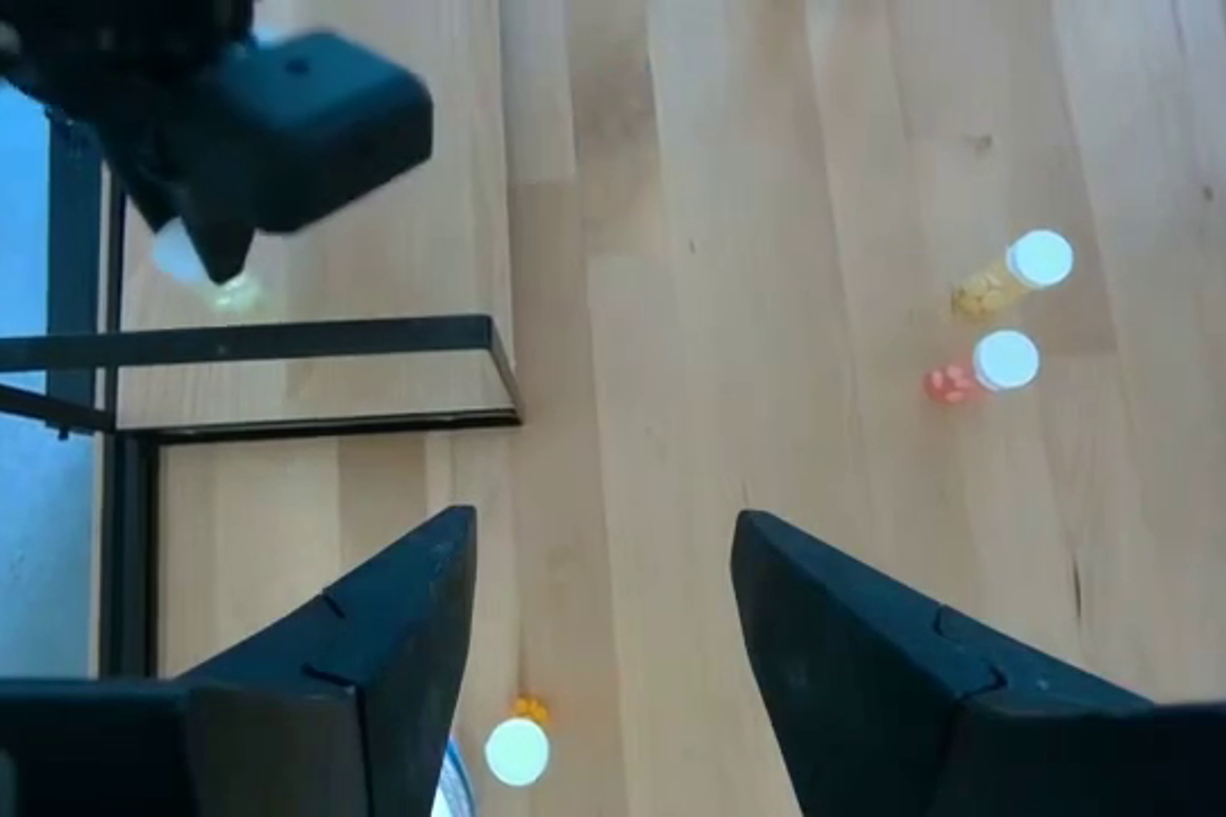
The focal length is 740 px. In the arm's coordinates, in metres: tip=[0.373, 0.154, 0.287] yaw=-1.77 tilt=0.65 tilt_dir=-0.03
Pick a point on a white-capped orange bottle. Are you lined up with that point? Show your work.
White-capped orange bottle: at (518, 745)
Where the gripper would land if it went straight down: (634, 609)
Offset right in the picture ≈ -0.052 m
Offset up in the picture ≈ -0.060 m
Picture right, in the arm's axes = (cos(yaw), sin(yaw)) = (cos(-1.77), sin(-1.77)) = (-0.198, -0.980)
Picture up, in the arm's axes = (-sin(yaw), cos(yaw)) = (0.980, -0.198)
Move = offset right × picture right + offset up × picture up = -0.052 × (-0.198, -0.980) + (-0.060) × (0.980, -0.198) = (-0.049, 0.063) m
Goal = tip + move = (0.373, 0.154) + (-0.049, 0.063) = (0.324, 0.217) m
Distance to move = √((-0.049)² + 0.063²) = 0.080 m
Lined up (within 0.02 m)? 0.080 ≥ 0.02, so no
